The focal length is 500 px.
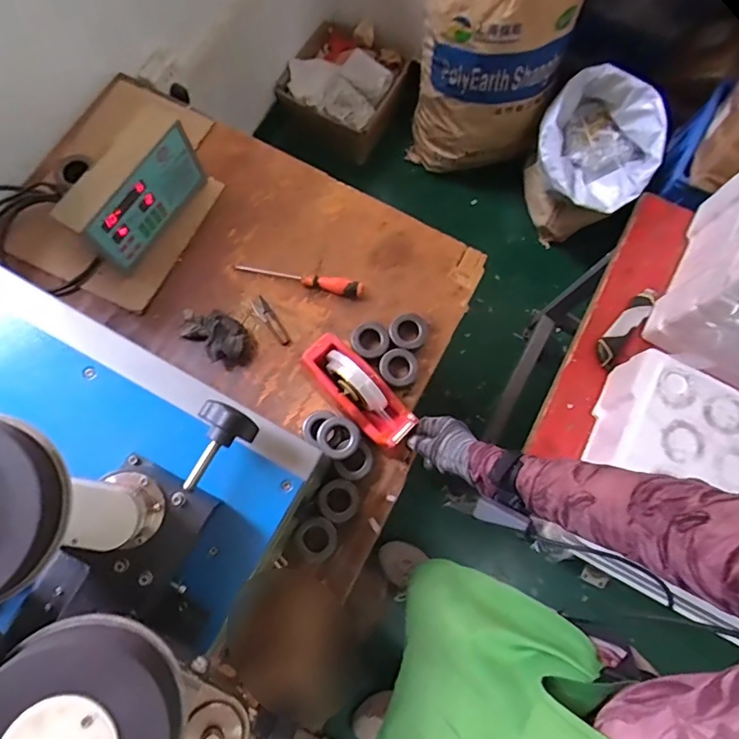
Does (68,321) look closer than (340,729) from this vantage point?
Yes

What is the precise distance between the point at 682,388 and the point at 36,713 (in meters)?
0.753

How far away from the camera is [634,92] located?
126.7cm

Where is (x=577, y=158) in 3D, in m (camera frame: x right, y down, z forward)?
(0.573, -0.584, 1.364)

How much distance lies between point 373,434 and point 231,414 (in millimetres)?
273

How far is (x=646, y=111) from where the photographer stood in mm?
1283

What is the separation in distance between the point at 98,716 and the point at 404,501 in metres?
1.165

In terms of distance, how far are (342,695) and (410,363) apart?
94.8 cm

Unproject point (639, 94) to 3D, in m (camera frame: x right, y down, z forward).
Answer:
(0.690, -0.706, 1.261)

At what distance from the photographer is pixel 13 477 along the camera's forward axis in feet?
1.113

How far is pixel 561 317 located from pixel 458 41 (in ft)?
2.417

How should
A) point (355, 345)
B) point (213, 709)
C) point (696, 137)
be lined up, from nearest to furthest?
point (213, 709), point (355, 345), point (696, 137)

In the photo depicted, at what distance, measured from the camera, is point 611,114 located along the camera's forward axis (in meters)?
1.364

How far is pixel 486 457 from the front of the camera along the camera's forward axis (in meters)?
0.605

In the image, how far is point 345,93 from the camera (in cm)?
144.5

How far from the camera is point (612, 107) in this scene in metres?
1.339

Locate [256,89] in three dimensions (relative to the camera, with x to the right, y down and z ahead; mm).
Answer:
(-330, -810, 1406)

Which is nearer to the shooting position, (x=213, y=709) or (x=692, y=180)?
(x=213, y=709)

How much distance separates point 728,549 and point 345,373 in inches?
18.54

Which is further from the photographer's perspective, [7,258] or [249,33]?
[249,33]

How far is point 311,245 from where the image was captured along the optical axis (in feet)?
2.838

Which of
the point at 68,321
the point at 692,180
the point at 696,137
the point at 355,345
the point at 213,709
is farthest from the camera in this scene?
the point at 696,137

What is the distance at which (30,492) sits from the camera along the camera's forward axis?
1.119 ft
